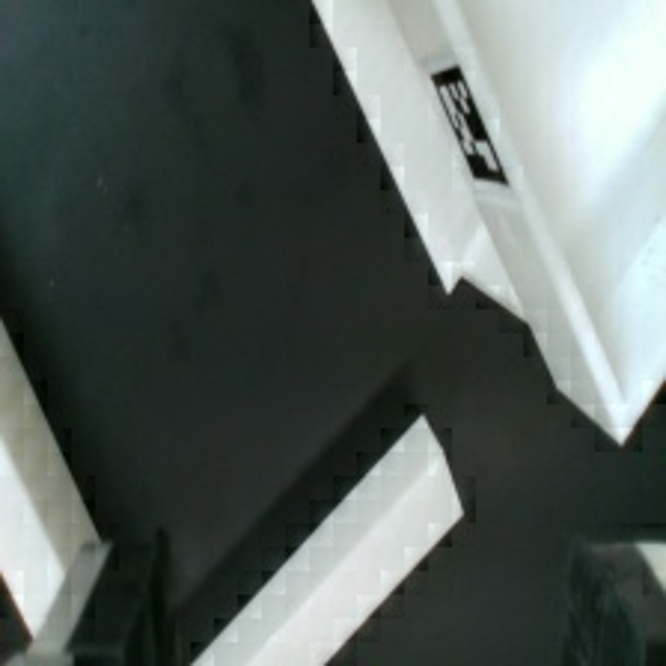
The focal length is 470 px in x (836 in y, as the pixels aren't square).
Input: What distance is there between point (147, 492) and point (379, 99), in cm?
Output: 15.2 cm
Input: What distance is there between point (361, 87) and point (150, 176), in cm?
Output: 9.8 cm
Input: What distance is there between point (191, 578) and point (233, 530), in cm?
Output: 2.4 cm
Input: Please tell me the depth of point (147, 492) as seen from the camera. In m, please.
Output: 0.226 m
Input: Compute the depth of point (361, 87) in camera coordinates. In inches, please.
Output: 8.6 in
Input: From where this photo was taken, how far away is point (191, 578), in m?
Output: 0.234 m
